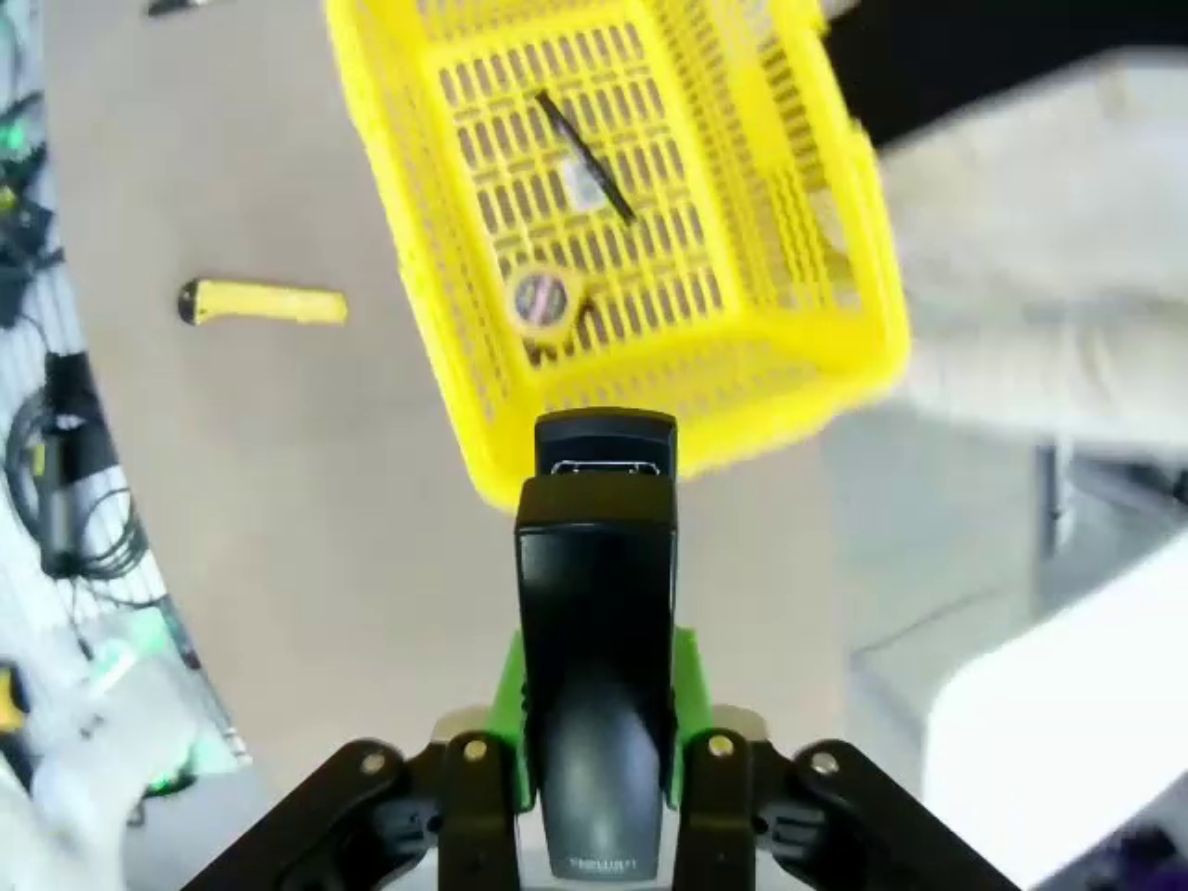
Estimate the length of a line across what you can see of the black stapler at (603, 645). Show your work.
Real size ~ 2.8 cm
Edge pixels: (524, 645), (672, 645)
Size in the image = 672 - 524 = 148 px
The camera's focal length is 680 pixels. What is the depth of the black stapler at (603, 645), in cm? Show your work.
Distance from the camera = focal length * real size / size in the image = 680 * 2.8 / 148 = 12.9 cm
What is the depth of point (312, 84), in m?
0.445
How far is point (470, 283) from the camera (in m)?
0.431
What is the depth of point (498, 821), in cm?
9.5
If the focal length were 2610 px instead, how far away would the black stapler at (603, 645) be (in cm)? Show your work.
Distance from the camera = focal length * real size / size in the image = 2610 * 2.8 / 148 = 49.4 cm
